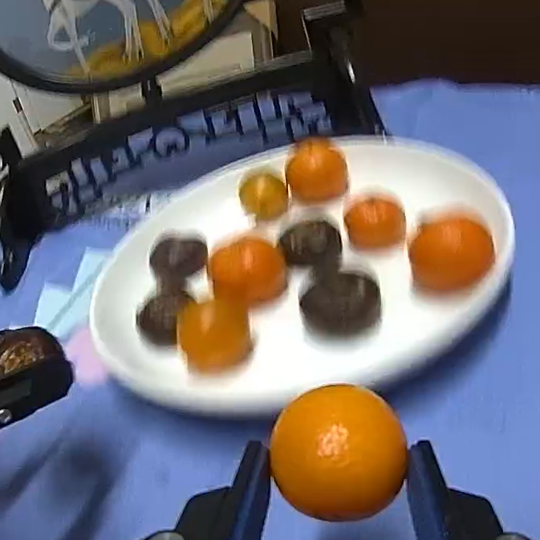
Prompt: Which side border of the image, right or left, has more space between it and the white plate at (427, 178)?
A. right
B. left
Response: B. left

Prompt: Would a gripper starting at the left edge of the image have less or more risk of hitting the white plate at (427, 178) than one at the right edge?
A. less
B. more
Response: A. less

